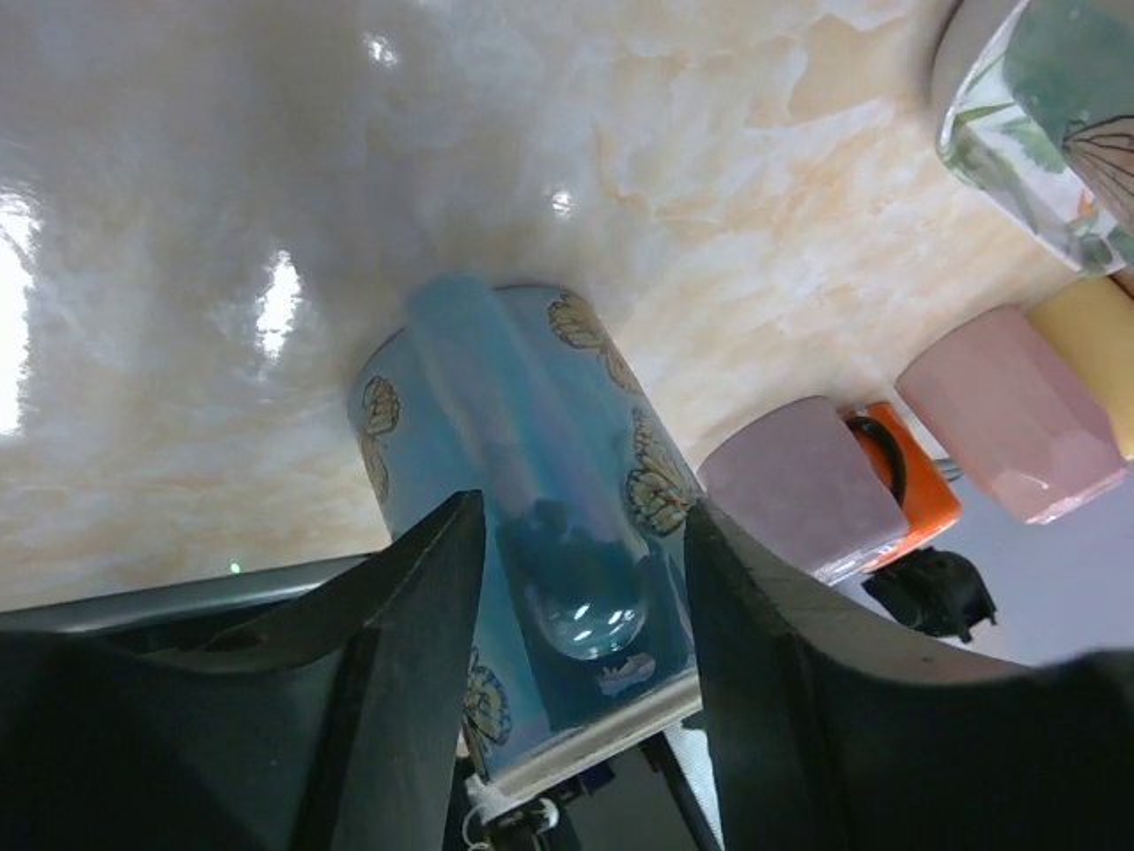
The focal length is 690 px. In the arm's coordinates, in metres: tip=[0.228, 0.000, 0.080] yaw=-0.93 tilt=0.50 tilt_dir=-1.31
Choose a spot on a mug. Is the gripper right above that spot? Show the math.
Mug: pixel (502, 394)
Spot straight below the gripper: (580, 515)
Offset right in the picture ≈ -0.003 m
Offset up in the picture ≈ 0.002 m
Picture right, in the arm's axes = (cos(yaw), sin(yaw)) = (cos(-0.93), sin(-0.93)) = (0.598, -0.802)
Picture up, in the arm's axes = (-sin(yaw), cos(yaw)) = (0.802, 0.598)
Move = offset right × picture right + offset up × picture up = -0.003 × (0.598, -0.802) + 0.002 × (0.802, 0.598) = (0.000, 0.004) m
Goal = tip + move = (0.228, 0.000) + (0.000, 0.004) = (0.228, 0.004) m
Length of the move = √(0.000² + 0.004²) = 0.004 m
Lined up (within 0.02 m)? 0.004 < 0.02, so yes
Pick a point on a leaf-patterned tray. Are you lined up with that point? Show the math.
Leaf-patterned tray: pixel (989, 142)
Spot straight below the gripper: (580, 515)
Offset right in the picture ≈ 0.187 m
Offset up in the picture ≈ -0.017 m, after correcting for the viewing angle (in raw pixels, the point is above the landing spot)
Picture right, in the arm's axes = (cos(yaw), sin(yaw)) = (cos(-0.93), sin(-0.93)) = (0.598, -0.802)
Picture up, in the arm's axes = (-sin(yaw), cos(yaw)) = (0.802, 0.598)
Move = offset right × picture right + offset up × picture up = 0.187 × (0.598, -0.802) + (-0.017) × (0.802, 0.598) = (0.098, -0.160) m
Goal = tip + move = (0.228, 0.000) + (0.098, -0.160) = (0.326, -0.160) m
Length of the move = √(0.098² + (-0.160)²) = 0.188 m
Lined up (within 0.02 m)? 0.188 ≥ 0.02, so no
